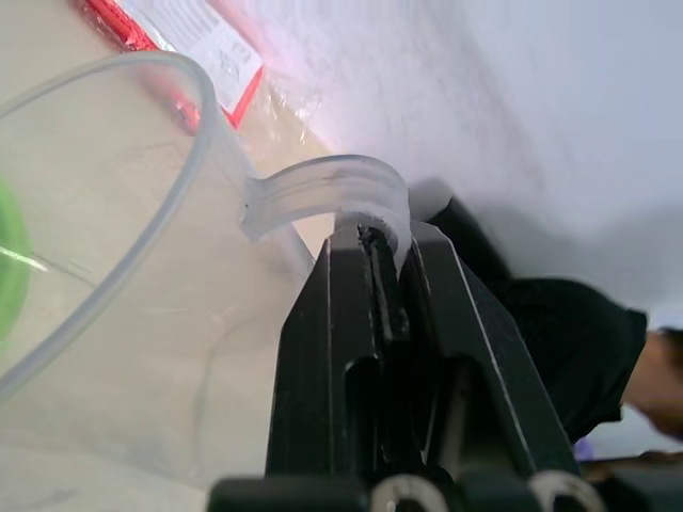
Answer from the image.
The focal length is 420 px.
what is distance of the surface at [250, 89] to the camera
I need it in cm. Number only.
48.4
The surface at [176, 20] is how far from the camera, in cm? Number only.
43.2
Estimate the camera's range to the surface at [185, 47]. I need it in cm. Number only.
43.8
